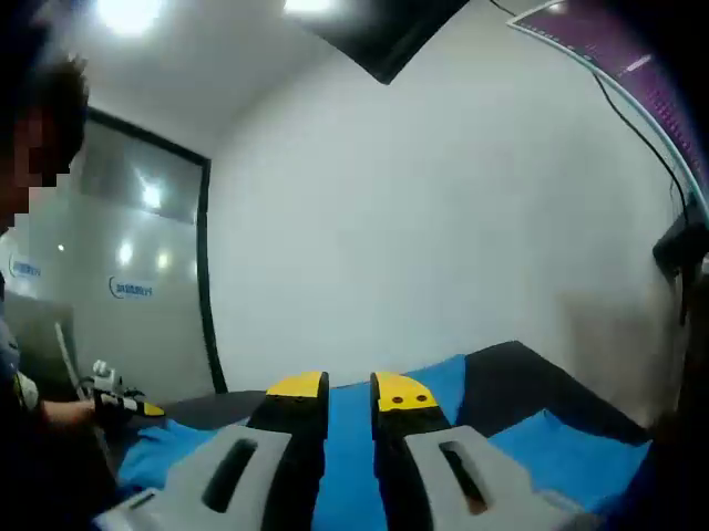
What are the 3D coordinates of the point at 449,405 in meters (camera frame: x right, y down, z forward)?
(0.144, 0.211, 0.283)

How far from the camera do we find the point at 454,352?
22.93 inches

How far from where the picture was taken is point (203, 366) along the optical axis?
94.9 centimetres

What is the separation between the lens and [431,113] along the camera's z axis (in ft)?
2.29

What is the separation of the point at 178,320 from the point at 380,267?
1.02 meters

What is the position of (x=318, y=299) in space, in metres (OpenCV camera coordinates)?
(-0.119, 0.119, 0.800)

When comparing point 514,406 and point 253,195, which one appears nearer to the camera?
point 514,406

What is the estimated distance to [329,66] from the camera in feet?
3.26

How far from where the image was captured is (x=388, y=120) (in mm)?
775

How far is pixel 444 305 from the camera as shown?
0.61 metres

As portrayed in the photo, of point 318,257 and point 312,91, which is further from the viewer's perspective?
point 312,91

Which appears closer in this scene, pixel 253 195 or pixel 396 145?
pixel 396 145

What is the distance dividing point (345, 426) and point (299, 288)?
0.59 metres

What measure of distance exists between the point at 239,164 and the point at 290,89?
56.9 cm

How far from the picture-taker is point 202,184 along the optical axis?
4.308 ft

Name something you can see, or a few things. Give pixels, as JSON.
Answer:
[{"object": "glass partition", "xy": [122, 266]}]

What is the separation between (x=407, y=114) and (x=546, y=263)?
2.320ft

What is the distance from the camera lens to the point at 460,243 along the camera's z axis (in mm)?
616
